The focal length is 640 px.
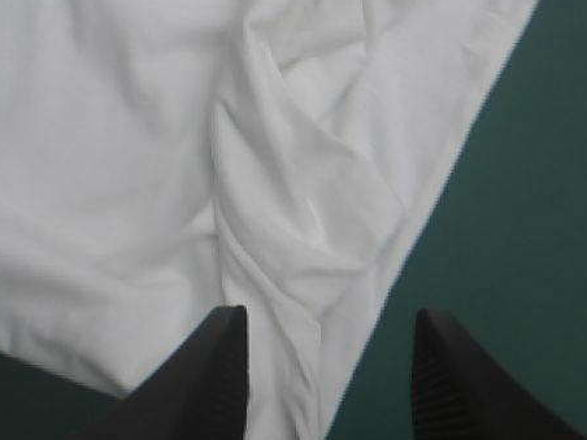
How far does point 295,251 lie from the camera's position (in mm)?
290

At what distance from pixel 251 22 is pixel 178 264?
0.383ft

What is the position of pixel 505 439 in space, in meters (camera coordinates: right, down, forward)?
(0.025, 0.026, 0.077)

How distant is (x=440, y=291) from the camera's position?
0.304 m

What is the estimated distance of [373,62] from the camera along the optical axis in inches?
11.64

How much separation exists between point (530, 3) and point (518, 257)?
12.0 cm

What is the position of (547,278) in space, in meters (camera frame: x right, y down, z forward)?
(0.121, 0.028, 0.304)

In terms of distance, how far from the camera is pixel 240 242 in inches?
11.55

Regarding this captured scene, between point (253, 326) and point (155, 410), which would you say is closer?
point (155, 410)

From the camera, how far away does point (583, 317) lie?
30.5 cm

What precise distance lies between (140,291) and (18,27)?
13.3 cm

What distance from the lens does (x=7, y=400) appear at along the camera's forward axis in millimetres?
307

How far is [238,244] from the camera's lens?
0.962 feet

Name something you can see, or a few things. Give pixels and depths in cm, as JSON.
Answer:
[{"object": "T-shirt", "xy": [105, 99], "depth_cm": 29.8}]

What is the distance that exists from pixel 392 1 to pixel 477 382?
0.239 m

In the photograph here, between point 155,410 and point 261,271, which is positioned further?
point 261,271

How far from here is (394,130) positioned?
0.297m
